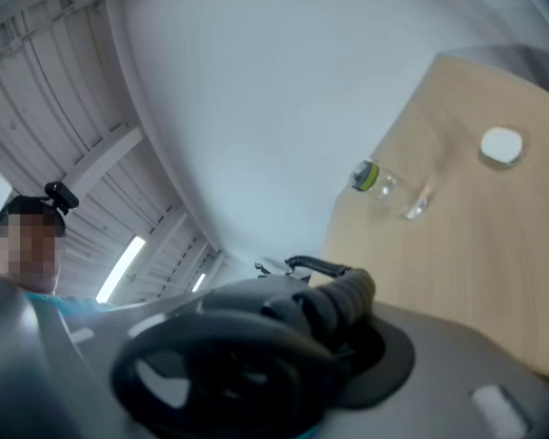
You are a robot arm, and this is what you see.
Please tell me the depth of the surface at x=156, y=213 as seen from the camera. 217 centimeters
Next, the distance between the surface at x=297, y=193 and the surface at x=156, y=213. 227 centimeters
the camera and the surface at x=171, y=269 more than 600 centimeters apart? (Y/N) N
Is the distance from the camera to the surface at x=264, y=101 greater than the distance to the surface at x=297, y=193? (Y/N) N
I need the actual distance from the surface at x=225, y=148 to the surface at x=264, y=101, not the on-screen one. 53 centimeters
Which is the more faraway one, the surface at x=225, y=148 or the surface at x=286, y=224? the surface at x=286, y=224
